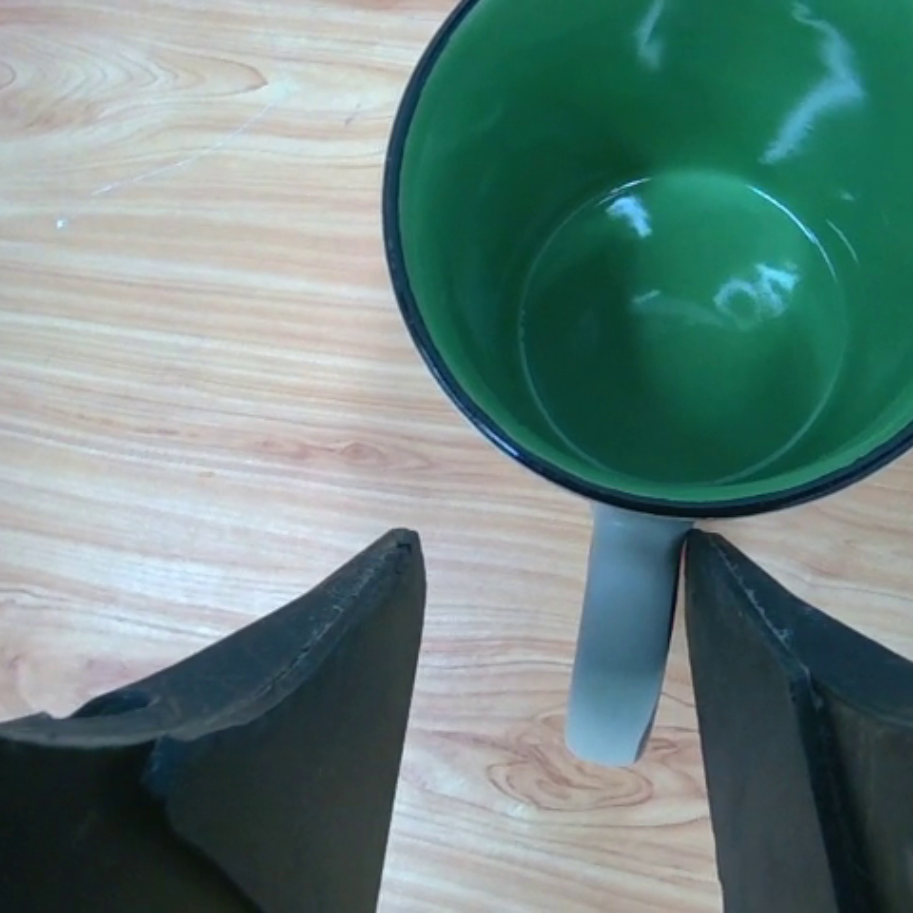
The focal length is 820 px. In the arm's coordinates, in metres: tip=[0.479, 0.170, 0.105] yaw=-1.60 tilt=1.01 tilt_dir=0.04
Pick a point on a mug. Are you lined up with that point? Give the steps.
Mug: pixel (710, 185)
Spot straight below the gripper: (569, 552)
Gap right in the picture ≈ 0.039 m
Gap up in the picture ≈ 0.078 m
Picture right, in the arm's axes = (cos(yaw), sin(yaw)) = (cos(-1.60), sin(-1.60)) = (-0.029, -1.000)
Picture up, in the arm's axes = (-sin(yaw), cos(yaw)) = (1.000, -0.029)
Move = gap right × picture right + gap up × picture up = 0.039 × (-0.029, -1.000) + 0.078 × (1.000, -0.029) = (0.077, -0.041) m
Target = tip + move = (0.479, 0.170) + (0.077, -0.041) = (0.556, 0.129) m
Distance to move = √(0.077² + (-0.041)²) = 0.087 m
Lined up (within 0.02 m)? 0.087 ≥ 0.02, so no
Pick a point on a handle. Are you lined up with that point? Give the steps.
Handle: pixel (636, 546)
Spot straight below the gripper: (569, 552)
Gap right in the picture ≈ 0.022 m
Gap up in the picture ≈ 0.001 m
Picture right, in the arm's axes = (cos(yaw), sin(yaw)) = (cos(-1.60), sin(-1.60)) = (-0.029, -1.000)
Picture up, in the arm's axes = (-sin(yaw), cos(yaw)) = (1.000, -0.029)
Move = gap right × picture right + gap up × picture up = 0.022 × (-0.029, -1.000) + 0.001 × (1.000, -0.029) = (0.000, -0.022) m
Target = tip + move = (0.479, 0.170) + (0.000, -0.022) = (0.479, 0.148) m
Distance to move = √(0.000² + (-0.022)²) = 0.022 m
Lined up (within 0.02 m)? 0.022 ≥ 0.02, so no
